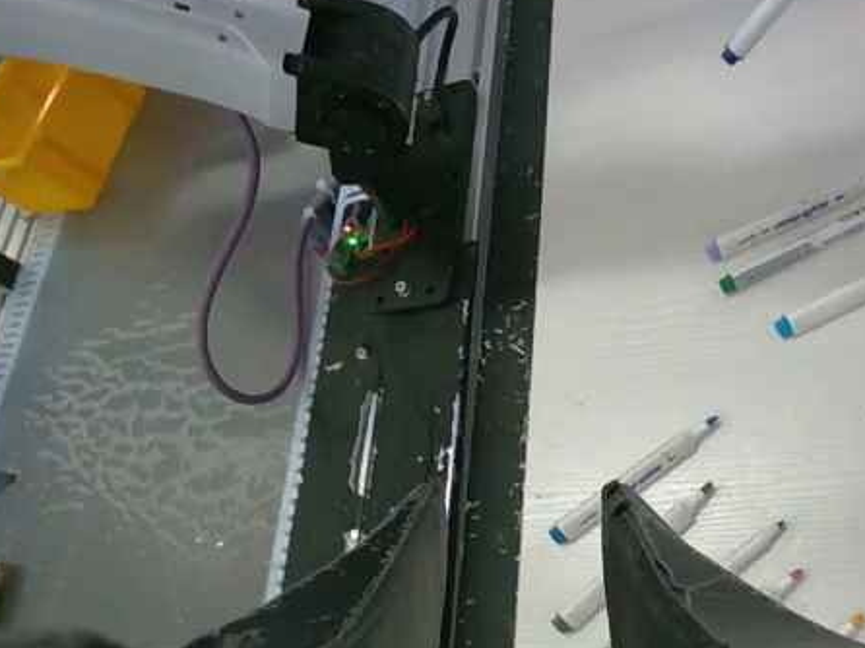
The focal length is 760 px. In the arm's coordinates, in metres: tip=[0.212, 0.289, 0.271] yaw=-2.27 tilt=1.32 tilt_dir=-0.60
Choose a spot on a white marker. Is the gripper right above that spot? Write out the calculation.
White marker: pixel (846, 193)
Going straight down, the gripper lands at: (717, 641)
Gap right in the image ≈ 0.098 m
Gap up in the image ≈ 0.241 m
Image right, in the arm's axes = (cos(yaw), sin(yaw)) = (cos(-2.27), sin(-2.27)) = (-0.644, -0.765)
Image up, in the arm's axes = (-sin(yaw), cos(yaw)) = (0.765, -0.644)
Move = gap right * image right + gap up * image up = 0.098 * (-0.644, -0.765) + 0.241 * (0.765, -0.644) = (0.121, -0.230) m
Goal = tip + move = (0.212, 0.289) + (0.121, -0.230) = (0.333, 0.059) m
Distance to move = sqrt(0.121^2 + (-0.230)^2) = 0.260 m
Lined up (within 0.02 m)? 0.260 >= 0.02, so no
